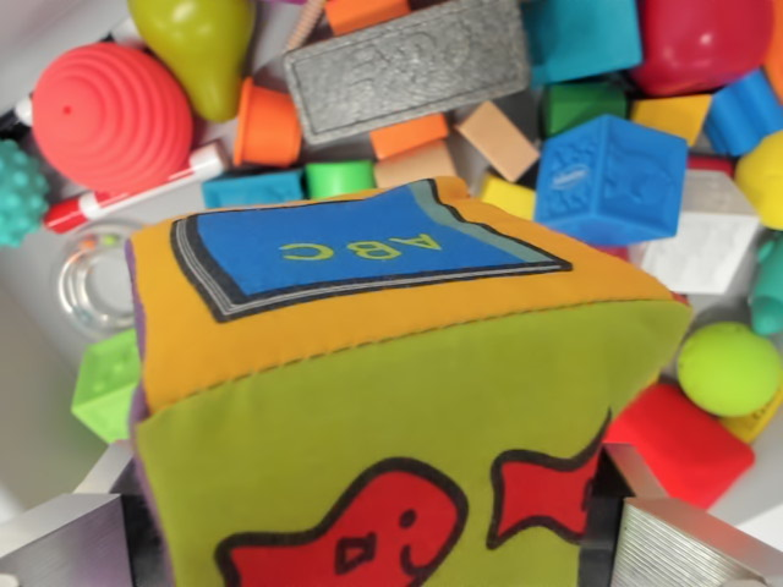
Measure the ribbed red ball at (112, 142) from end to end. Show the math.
Actual size ≈ 8.2 cm
Opposite edges: (109, 42), (115, 196)
Size in pixels = √((115 − 109)² + (196 − 42)²) = 154 px
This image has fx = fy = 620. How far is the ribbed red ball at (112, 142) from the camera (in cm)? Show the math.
Depth = focal length × actual size / size in pixels = 620 × 8.2 / 154 = 33.0 cm
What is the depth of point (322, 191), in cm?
36.9
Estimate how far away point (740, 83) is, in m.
0.354
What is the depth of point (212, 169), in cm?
38.1
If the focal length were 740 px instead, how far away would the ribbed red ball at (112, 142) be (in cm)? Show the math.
Depth = focal length × actual size / size in pixels = 740 × 8.2 / 154 = 39.4 cm
